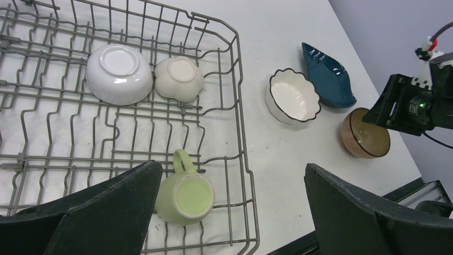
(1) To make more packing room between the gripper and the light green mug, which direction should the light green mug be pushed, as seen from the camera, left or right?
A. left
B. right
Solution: A
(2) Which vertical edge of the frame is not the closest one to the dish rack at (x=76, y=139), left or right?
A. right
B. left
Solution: A
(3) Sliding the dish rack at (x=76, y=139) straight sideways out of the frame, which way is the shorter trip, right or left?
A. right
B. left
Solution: B
